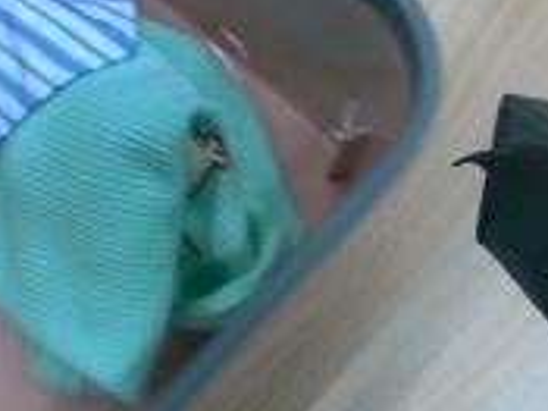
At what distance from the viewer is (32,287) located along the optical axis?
0.194 meters

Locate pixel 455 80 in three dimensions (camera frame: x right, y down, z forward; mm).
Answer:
(67, -47, 262)

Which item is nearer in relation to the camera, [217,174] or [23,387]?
[217,174]

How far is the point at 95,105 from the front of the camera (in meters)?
0.187

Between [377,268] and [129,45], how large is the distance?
112 millimetres

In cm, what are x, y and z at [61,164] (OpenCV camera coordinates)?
(-6.1, -1.1, 18.7)

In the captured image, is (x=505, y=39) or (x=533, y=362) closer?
(x=533, y=362)

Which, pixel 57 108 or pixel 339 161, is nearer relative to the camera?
pixel 57 108

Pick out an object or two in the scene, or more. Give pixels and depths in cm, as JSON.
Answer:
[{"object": "mint green cloth", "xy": [126, 240], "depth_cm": 18.3}, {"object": "blue-and-white striped cloth", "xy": [4, 36], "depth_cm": 19.8}]

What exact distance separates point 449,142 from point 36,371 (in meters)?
0.163

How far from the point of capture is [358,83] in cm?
21.2

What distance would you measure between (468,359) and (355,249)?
4.9 centimetres

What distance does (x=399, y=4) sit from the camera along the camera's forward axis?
0.562ft

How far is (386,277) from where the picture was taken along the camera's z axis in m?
0.239

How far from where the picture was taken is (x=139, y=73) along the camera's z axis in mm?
191

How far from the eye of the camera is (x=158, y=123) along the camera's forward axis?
0.180 metres

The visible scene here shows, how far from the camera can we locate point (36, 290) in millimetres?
193
